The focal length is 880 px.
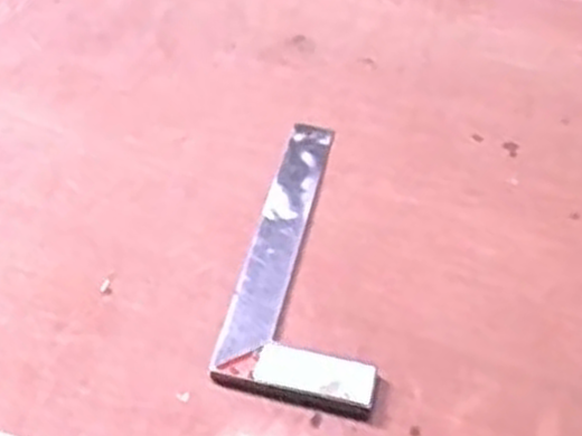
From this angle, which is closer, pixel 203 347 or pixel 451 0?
pixel 203 347

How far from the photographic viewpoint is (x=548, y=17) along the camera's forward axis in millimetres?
1010

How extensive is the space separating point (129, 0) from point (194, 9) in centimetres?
8.0

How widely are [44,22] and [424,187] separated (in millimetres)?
484

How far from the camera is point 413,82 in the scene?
3.043 feet

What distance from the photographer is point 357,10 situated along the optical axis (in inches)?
39.92

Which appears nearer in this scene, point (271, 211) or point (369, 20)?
point (271, 211)

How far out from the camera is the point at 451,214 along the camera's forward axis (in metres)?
0.804

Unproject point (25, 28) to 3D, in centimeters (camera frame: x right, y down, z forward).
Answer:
(-30.4, -21.7, 98.6)

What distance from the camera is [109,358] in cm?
69.1

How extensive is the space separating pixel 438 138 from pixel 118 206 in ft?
1.042

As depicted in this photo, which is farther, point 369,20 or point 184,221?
point 369,20

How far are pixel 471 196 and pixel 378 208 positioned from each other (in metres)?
0.089

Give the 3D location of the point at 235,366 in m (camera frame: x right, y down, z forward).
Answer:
(-0.042, 0.113, 0.673)

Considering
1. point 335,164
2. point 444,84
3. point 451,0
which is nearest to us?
point 335,164

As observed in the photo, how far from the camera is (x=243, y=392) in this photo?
66.5cm

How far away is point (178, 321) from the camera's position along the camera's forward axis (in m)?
0.712

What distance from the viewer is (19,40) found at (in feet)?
3.188

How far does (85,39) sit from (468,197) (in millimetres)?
466

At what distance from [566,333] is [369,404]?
180 mm

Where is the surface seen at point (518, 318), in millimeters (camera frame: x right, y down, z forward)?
(185, 81, 731)

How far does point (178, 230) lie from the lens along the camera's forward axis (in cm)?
77.8

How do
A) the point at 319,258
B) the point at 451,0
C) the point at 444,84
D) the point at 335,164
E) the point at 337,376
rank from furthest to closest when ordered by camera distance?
the point at 451,0 > the point at 444,84 > the point at 335,164 > the point at 319,258 > the point at 337,376
